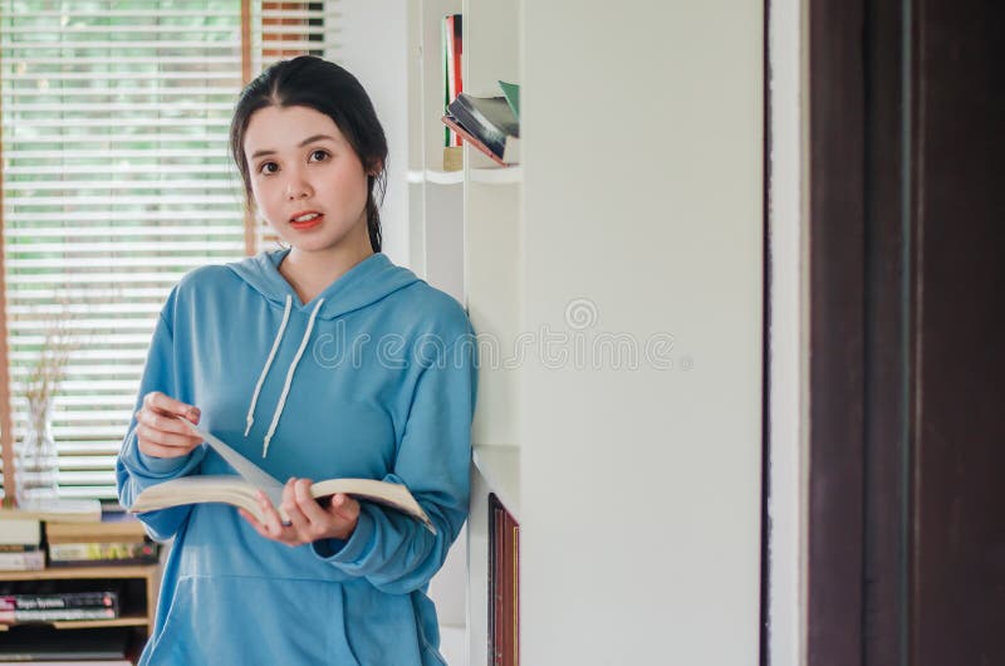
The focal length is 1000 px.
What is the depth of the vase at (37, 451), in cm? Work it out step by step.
Edges: (35, 395), (38, 503)
Actual size ≈ 28.0 cm
Size in the image = √((38 − 35)² + (503 − 395)²) = 108 px
Distance from the camera = focal length × actual size / size in the image = 1000 × 28.0 / 108 = 259.3 cm
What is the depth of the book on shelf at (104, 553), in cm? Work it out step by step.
Edges: (47, 555), (160, 552)
Actual size ≈ 28.3 cm
Size in the image = √((160 − 47)² + (555 − 552)²) = 113 px
Distance from the camera = focal length × actual size / size in the image = 1000 × 28.3 / 113 = 250.4 cm
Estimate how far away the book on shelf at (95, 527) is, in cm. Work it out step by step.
Edges: (45, 532), (145, 530)
Actual size ≈ 25.0 cm
Size in the image = √((145 − 45)² + (532 − 530)²) = 100 px
Distance from the camera = focal length × actual size / size in the image = 1000 × 25.0 / 100 = 250.0 cm
